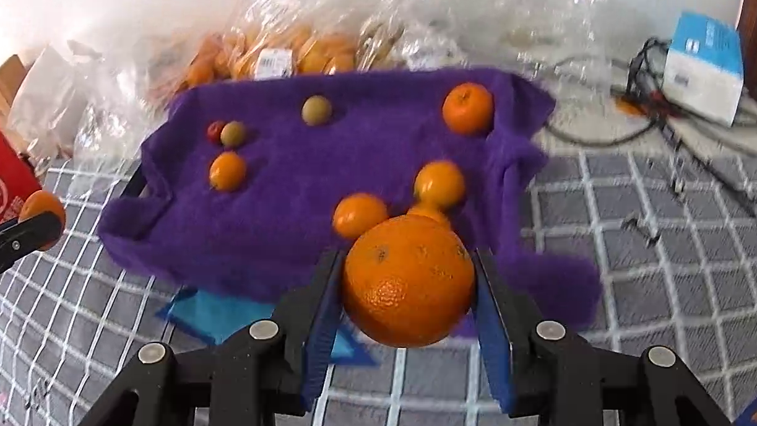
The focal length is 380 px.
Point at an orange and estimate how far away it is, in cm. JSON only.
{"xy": [407, 286], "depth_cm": 9.5}
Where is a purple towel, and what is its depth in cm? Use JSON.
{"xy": [256, 241], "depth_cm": 26.5}
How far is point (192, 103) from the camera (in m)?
0.367
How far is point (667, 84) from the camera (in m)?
0.317
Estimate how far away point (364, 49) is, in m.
0.395
